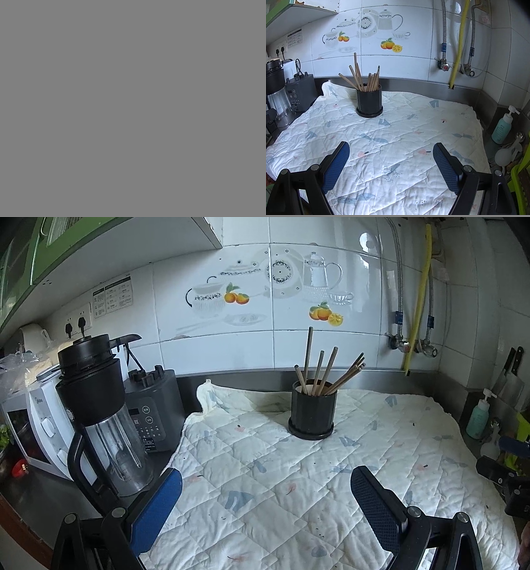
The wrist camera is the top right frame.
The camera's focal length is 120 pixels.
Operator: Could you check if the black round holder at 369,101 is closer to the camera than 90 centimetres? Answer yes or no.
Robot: Yes.
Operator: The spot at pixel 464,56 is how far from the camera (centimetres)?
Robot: Roughly 46.7 centimetres.
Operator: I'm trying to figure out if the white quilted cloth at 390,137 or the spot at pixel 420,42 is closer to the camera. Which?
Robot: The white quilted cloth at 390,137.
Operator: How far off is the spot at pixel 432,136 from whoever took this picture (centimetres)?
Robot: Roughly 39.2 centimetres.
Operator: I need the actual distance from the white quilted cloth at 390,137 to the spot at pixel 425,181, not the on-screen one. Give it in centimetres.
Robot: Roughly 18.5 centimetres.
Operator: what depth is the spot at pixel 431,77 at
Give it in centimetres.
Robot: Roughly 55.9 centimetres.
